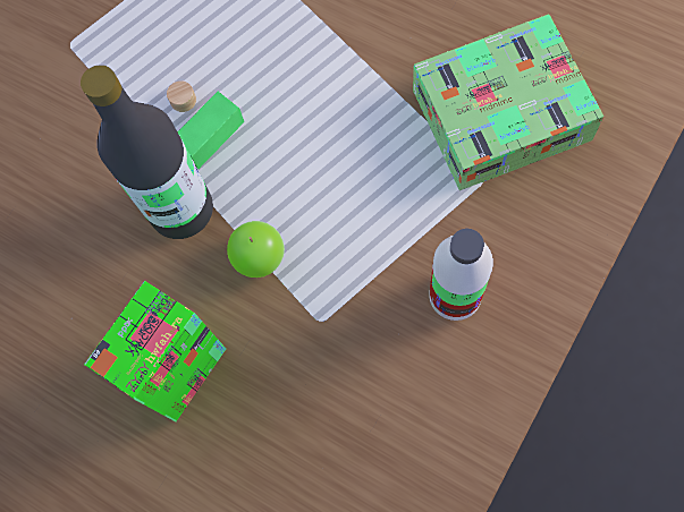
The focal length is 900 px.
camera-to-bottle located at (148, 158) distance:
33 inches.
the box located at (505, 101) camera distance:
39 inches.
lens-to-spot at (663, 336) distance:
69 inches.
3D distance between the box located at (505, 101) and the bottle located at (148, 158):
15 inches.
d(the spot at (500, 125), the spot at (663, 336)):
37 inches.
